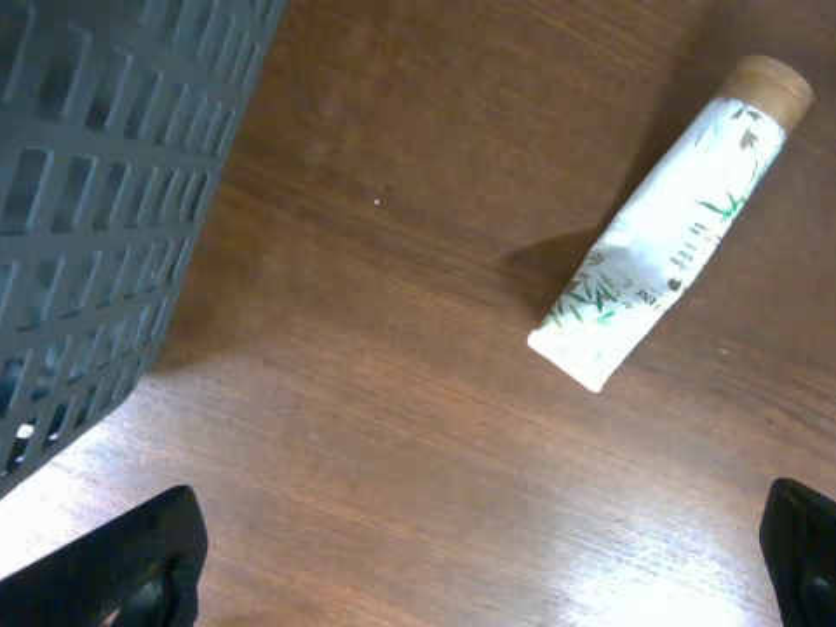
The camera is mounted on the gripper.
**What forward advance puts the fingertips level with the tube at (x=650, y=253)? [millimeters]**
about 247 millimeters

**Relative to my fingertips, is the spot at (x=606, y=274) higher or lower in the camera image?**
higher

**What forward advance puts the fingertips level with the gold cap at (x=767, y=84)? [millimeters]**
about 257 millimeters

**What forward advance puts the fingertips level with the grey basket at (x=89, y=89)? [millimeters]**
about 120 millimeters

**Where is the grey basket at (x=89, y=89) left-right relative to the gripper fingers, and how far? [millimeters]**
126 millimeters to the left

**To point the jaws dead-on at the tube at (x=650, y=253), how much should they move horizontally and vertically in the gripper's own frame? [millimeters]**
97 millimeters to the right / 43 millimeters down

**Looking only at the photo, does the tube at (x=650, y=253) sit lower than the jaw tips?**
no

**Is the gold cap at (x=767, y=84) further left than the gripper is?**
no

